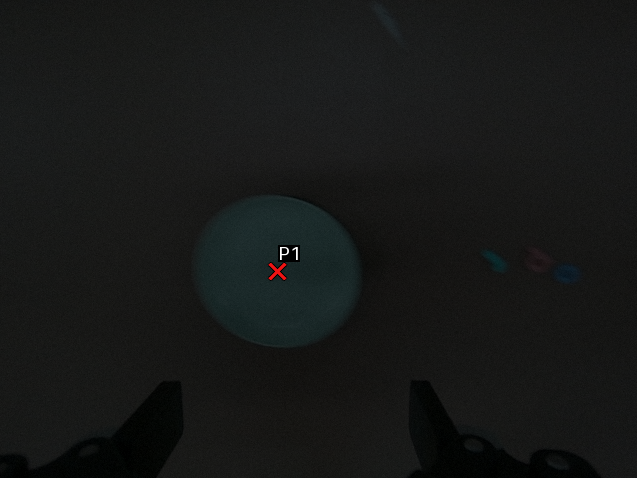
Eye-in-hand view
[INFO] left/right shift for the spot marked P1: 5 cm left
